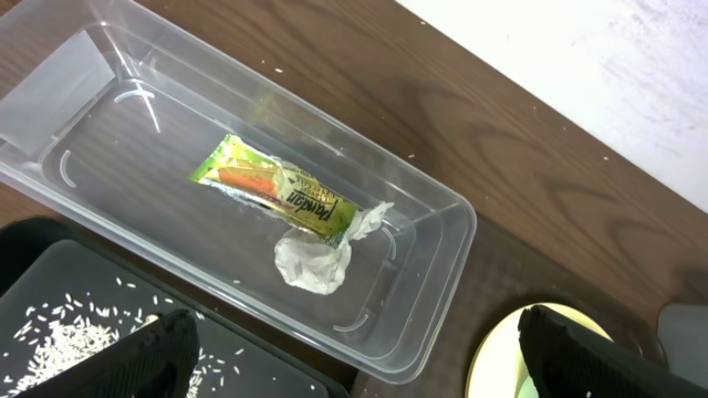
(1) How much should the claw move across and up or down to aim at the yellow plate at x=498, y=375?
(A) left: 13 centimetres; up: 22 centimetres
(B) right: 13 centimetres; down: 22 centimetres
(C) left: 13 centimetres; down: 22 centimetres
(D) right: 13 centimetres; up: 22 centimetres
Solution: B
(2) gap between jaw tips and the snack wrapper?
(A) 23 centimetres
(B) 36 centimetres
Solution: A
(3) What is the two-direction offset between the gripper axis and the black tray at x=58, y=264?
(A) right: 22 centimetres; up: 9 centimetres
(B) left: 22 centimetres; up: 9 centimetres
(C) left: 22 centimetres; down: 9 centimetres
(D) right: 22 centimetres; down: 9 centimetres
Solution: C
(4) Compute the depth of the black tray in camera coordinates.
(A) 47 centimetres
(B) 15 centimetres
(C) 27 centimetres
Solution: C
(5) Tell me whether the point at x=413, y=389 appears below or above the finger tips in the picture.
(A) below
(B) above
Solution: A
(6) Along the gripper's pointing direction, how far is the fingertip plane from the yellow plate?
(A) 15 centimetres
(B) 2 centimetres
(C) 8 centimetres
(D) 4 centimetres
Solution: A
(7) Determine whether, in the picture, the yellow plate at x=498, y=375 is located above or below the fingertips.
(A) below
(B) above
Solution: A
